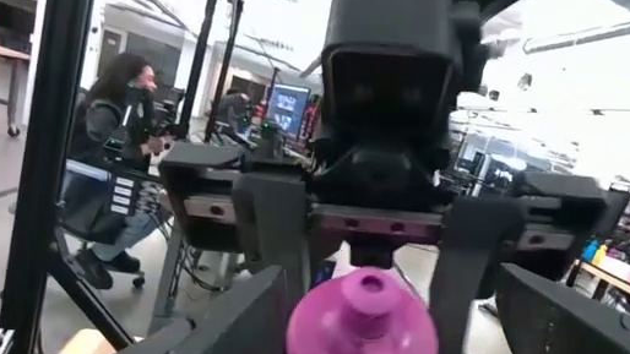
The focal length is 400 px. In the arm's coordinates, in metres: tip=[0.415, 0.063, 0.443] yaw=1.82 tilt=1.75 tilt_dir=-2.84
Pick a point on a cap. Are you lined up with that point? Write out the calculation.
Cap: at (363, 316)
Going straight down, the gripper lands at: (389, 301)
Error right in the image ≈ -0.006 m
Error up in the image ≈ -0.004 m
Image right, in the arm's axes = (cos(yaw), sin(yaw)) = (cos(1.82), sin(1.82)) = (-0.247, 0.969)
Image up, in the arm's axes = (-sin(yaw), cos(yaw)) = (-0.969, -0.247)
Move = error right × image right + error up × image up = -0.006 × (-0.247, 0.969) + (-0.004) × (-0.969, -0.247) = (0.005, -0.005) m
Goal = tip + move = (0.415, 0.063) + (0.005, -0.005) = (0.420, 0.058) m
Length of the move = √(0.005² + (-0.005)²) = 0.007 m
Lined up (within 0.02 m)? 0.007 < 0.02, so yes
